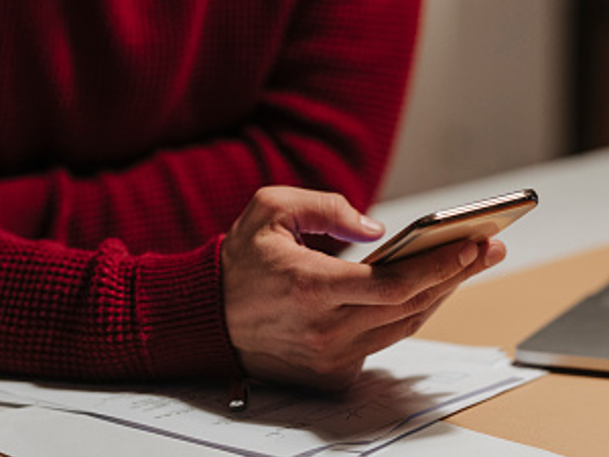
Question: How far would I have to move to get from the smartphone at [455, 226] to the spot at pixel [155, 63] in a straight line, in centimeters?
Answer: Roughly 47.6cm in a straight line.

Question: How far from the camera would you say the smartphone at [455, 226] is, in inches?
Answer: That's 52.5in.

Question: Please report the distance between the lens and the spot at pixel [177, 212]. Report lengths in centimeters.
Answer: Estimated at 173.6cm.

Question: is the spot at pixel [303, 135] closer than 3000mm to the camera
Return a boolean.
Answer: true

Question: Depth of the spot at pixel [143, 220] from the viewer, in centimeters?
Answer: Maybe 172.7cm.

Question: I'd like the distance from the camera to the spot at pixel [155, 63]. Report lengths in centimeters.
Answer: Somewhere near 172.5cm.

